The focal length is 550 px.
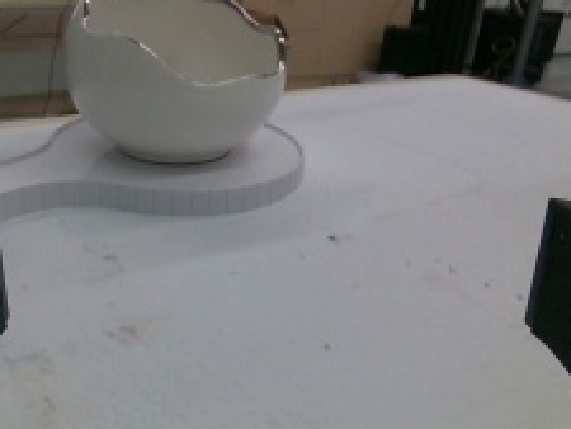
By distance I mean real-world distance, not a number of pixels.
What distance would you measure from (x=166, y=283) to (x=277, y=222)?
0.287 feet

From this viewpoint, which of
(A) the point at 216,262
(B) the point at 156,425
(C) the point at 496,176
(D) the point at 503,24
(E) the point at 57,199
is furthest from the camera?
(D) the point at 503,24

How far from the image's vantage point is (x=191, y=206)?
0.300m

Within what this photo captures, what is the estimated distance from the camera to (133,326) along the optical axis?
21.0cm

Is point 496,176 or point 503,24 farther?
point 503,24

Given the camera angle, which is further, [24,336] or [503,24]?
[503,24]

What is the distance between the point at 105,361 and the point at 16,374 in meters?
0.030

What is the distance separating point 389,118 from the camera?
0.536 meters

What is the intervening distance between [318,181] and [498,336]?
0.163 metres

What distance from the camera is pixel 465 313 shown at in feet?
0.817

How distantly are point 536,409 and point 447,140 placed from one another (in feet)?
1.035

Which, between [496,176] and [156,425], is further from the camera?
[496,176]

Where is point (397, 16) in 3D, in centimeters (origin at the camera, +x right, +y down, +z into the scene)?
(68.8, -124.4, 351.6)

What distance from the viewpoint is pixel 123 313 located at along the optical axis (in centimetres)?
21.7

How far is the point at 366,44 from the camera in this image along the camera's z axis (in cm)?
347.8

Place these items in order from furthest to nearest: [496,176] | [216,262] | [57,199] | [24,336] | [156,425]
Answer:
[496,176]
[57,199]
[216,262]
[24,336]
[156,425]

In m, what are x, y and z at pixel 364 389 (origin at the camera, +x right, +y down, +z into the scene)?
(0.026, 0.060, 0.198)

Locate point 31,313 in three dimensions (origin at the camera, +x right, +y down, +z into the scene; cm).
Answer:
(-10.0, 3.9, 20.7)

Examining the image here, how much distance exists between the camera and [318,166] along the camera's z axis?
15.58 inches

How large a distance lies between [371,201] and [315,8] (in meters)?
3.023

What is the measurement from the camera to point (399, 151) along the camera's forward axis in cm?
44.7

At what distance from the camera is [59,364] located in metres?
0.186

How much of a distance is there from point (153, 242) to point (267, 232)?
6.2 centimetres
